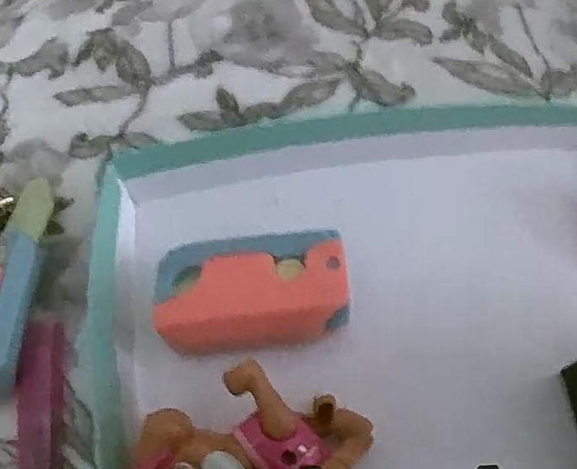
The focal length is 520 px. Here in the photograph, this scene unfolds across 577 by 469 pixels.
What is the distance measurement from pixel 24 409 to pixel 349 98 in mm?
206

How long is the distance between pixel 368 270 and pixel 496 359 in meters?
0.062

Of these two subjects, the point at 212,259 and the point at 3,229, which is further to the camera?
the point at 3,229

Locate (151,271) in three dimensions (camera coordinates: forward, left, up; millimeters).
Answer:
(210, 58, -14)

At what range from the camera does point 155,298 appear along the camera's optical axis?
18.1cm

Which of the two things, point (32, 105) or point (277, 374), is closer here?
point (277, 374)

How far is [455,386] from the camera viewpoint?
176 mm

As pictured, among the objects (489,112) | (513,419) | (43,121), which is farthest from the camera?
(43,121)

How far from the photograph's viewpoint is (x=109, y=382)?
6.55 inches

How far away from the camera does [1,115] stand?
27.5 cm

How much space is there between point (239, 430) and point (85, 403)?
77 mm

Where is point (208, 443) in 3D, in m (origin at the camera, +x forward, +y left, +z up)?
(0.144, 0.026, -0.061)

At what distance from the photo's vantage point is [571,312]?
18.8 centimetres

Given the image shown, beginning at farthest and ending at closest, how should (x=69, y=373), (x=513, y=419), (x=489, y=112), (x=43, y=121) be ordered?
(x=43, y=121) > (x=489, y=112) > (x=69, y=373) > (x=513, y=419)

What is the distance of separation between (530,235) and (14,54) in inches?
13.53

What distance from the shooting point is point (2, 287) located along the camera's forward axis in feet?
0.612

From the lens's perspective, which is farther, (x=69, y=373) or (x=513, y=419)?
(x=69, y=373)

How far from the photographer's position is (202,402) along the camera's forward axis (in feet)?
0.592

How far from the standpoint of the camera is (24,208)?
218 millimetres

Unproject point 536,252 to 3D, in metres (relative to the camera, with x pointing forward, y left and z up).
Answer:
(0.203, -0.105, -0.005)

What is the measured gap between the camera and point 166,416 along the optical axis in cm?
14.9

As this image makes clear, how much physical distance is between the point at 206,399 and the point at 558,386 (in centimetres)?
13.5

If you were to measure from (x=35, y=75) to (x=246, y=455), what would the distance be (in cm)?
26.4
